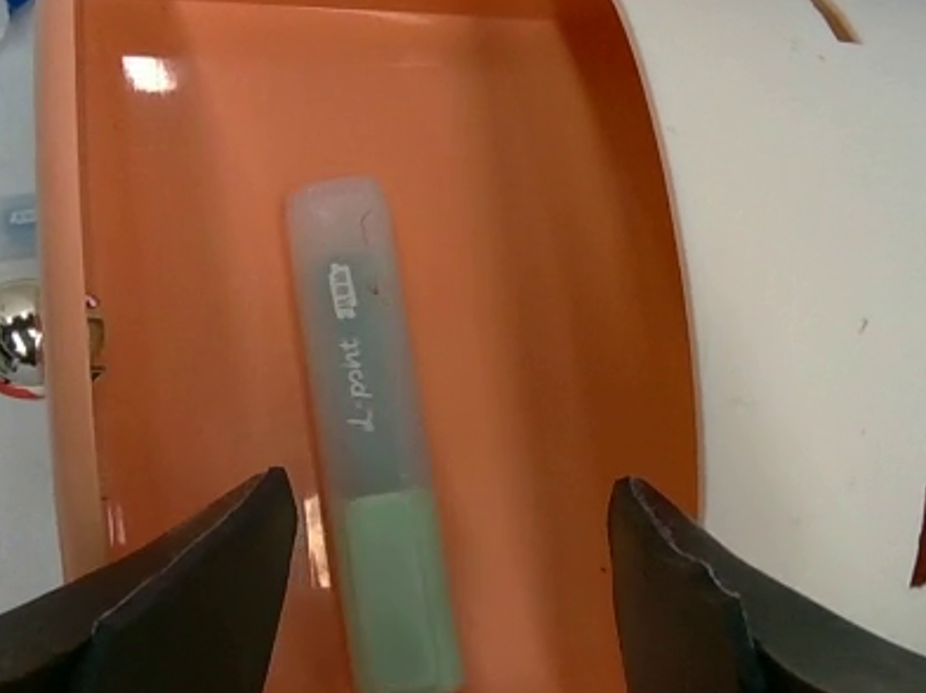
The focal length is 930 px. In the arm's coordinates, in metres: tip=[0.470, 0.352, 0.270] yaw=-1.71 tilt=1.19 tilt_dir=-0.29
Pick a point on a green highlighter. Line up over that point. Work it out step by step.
Green highlighter: pixel (375, 456)
Where the gripper would land: (377, 530)
Offset right in the picture ~ -0.001 m
Offset up in the picture ~ 0.016 m
Picture right, in the arm's axes = (cos(yaw), sin(yaw)) = (cos(-1.71), sin(-1.71)) = (-0.139, -0.990)
Picture up, in the arm's axes = (-sin(yaw), cos(yaw)) = (0.990, -0.139)
Move = offset right * picture right + offset up * picture up = -0.001 * (-0.139, -0.990) + 0.016 * (0.990, -0.139) = (0.016, -0.001) m
Goal = tip + move = (0.470, 0.352) + (0.016, -0.001) = (0.486, 0.351) m
Length of the move = sqrt(0.016**2 + (-0.001)**2) = 0.016 m
Lined up already (within 0.02 m)? 0.016 < 0.02, so yes
